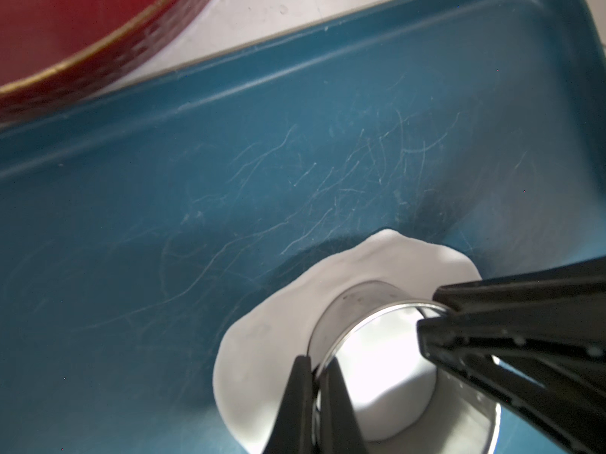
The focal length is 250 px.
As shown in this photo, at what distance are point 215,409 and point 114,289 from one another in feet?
0.206

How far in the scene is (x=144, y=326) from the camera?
0.109 m

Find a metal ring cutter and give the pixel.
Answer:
[355, 310]

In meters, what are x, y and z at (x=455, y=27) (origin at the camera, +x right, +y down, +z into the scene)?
(0.078, -0.095, 0.122)

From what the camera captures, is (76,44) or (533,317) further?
(76,44)

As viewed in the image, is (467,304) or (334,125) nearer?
(467,304)

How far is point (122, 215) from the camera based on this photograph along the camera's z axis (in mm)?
107

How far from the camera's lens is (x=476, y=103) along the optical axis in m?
0.125

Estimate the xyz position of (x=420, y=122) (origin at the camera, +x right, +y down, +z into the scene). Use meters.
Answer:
(0.058, -0.049, 0.121)

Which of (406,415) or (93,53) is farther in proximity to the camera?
(406,415)

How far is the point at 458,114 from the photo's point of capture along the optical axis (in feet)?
0.406

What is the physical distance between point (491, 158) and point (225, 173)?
13.3 cm

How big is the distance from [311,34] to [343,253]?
0.304 feet

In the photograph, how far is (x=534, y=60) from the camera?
0.127 metres

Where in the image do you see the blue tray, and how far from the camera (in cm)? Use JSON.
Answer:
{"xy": [316, 156], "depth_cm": 11.5}

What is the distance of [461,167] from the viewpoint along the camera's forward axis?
0.125 meters

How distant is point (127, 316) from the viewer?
0.108m

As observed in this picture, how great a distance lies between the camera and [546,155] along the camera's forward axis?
0.131 meters

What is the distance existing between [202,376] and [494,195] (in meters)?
0.162
